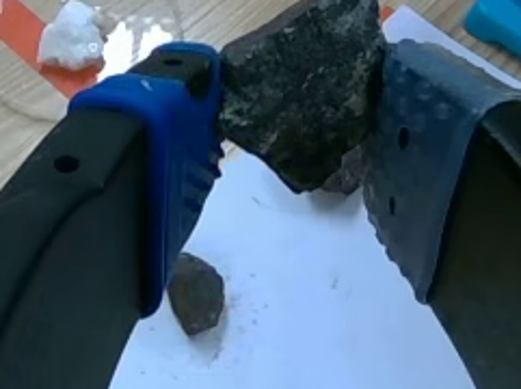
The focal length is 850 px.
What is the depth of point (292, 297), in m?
0.305
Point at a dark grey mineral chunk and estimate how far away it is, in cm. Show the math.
Location: (303, 70)
Endpoints: (222, 81), (378, 87)
Span in the image = √((378 − 222)² + (87 − 81)²) = 156 px
Actual span ≈ 2.4 cm
Depth = focal length × actual span / span in the image = 850 × 2.4 / 156 = 13.1 cm
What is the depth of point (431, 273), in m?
0.124
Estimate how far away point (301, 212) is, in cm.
32.5
